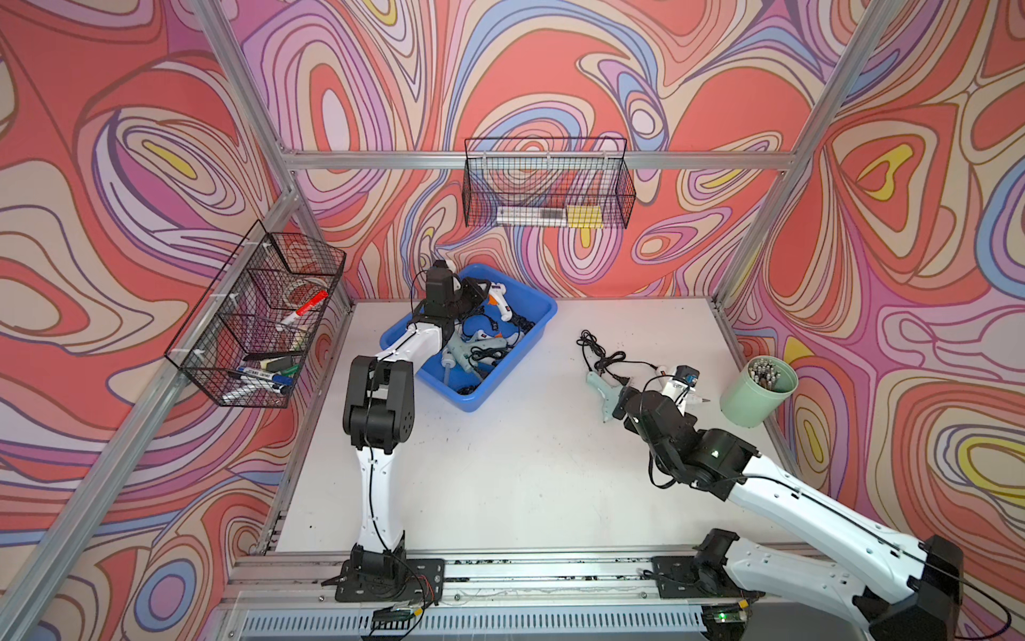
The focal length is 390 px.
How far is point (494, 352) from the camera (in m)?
1.04
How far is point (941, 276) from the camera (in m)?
0.61
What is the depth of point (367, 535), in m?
0.64
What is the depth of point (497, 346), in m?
1.05
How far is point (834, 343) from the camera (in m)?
0.82
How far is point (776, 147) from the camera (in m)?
0.92
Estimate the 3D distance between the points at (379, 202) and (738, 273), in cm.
104.3
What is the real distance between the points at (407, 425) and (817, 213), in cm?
95.6
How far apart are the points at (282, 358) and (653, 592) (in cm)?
83.3
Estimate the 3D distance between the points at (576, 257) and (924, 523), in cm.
89.8
